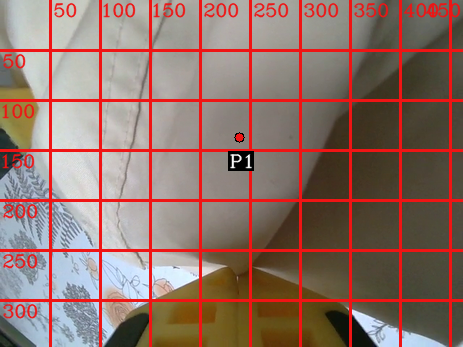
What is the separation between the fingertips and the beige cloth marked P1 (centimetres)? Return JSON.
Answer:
{"estimate_cm": 4.9}
